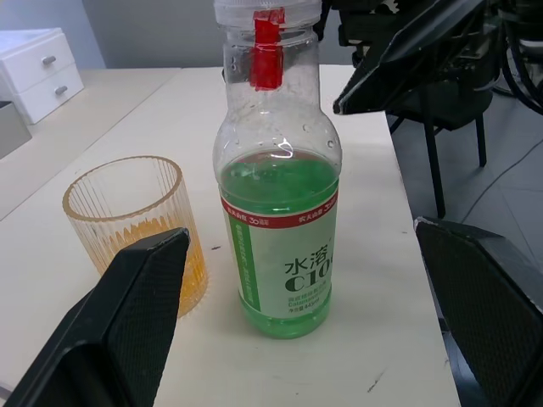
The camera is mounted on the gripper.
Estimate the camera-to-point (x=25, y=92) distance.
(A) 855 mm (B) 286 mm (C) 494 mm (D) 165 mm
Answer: C
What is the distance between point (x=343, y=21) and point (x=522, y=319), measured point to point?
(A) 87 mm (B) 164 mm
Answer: B
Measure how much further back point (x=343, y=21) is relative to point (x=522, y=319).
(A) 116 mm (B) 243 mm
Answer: A
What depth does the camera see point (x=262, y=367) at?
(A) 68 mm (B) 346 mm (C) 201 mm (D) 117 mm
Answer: C
